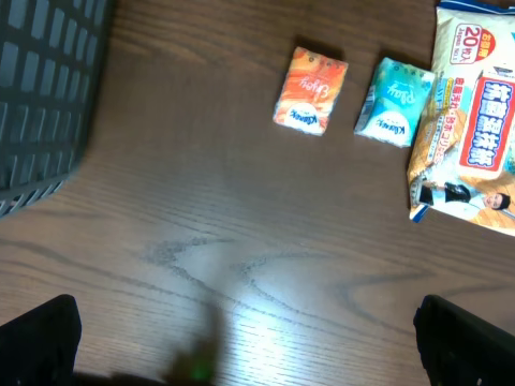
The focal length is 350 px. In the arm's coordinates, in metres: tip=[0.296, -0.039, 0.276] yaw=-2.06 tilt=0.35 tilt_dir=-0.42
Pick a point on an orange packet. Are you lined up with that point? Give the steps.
Orange packet: at (317, 73)
Spot straight below the gripper: (250, 197)
Gap right in the image ≈ 0.062 m
Gap up in the image ≈ 0.122 m
Image right, in the arm's axes = (cos(yaw), sin(yaw)) = (cos(-2.06), sin(-2.06)) = (-0.470, -0.883)
Image up, in the arm's axes = (-sin(yaw), cos(yaw)) = (0.883, -0.470)
Move = gap right × image right + gap up × image up = 0.062 × (-0.470, -0.883) + 0.122 × (0.883, -0.470) = (0.079, -0.112) m
Goal = tip + move = (0.296, -0.039) + (0.079, -0.112) = (0.375, -0.151) m
Distance to move = √(0.079² + (-0.112)²) = 0.137 m
Lined up (within 0.02 m)? 0.137 ≥ 0.02, so no
